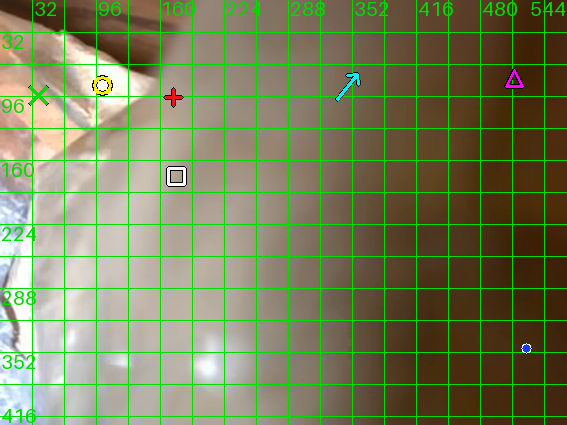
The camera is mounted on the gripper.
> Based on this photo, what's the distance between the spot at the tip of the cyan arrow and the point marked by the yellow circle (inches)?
2.6in.
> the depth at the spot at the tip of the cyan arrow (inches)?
3.9in.
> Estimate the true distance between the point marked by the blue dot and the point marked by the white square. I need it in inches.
3.0in.
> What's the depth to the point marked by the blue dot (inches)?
3.8in.
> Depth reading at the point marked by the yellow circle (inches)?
5.2in.
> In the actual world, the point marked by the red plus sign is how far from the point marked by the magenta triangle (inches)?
2.7in.
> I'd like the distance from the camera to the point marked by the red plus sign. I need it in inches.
4.8in.
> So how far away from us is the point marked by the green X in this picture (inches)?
5.6in.
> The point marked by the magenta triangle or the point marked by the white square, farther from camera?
The point marked by the white square.
